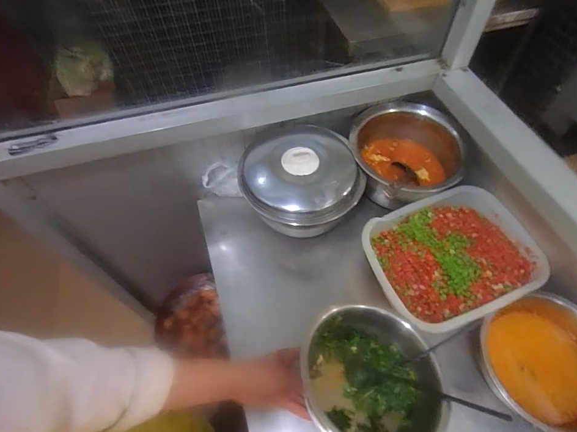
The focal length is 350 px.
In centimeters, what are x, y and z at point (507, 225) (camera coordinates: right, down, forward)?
(46.7, 2.0, 71.1)

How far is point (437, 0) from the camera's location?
131.9cm

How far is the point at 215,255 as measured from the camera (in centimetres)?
79.6

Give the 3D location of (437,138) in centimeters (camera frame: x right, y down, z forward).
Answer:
(36.0, -18.6, 81.2)

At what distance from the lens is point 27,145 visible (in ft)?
2.112

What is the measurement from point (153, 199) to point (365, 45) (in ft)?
3.005

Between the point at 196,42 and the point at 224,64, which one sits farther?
the point at 224,64

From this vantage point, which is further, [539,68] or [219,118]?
[539,68]

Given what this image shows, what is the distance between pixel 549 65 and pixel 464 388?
5.716ft

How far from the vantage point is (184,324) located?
1.196 metres

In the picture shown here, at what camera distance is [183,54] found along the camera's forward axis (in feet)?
5.383

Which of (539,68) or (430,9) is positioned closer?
(430,9)

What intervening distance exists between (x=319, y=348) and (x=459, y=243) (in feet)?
1.244

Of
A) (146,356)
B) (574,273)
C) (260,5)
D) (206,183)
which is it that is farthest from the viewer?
(260,5)

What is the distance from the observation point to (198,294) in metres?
1.213

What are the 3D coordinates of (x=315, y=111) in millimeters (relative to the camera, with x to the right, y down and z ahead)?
(58, -219, 724)

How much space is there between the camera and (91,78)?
5.849ft

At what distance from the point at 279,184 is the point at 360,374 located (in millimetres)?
389

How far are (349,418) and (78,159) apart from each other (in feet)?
2.158

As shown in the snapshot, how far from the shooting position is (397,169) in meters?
0.837

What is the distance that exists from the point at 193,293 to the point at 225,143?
63.3 centimetres

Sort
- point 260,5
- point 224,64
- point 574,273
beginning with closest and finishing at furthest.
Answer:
point 574,273 → point 260,5 → point 224,64

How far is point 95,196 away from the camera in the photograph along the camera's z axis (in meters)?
0.831
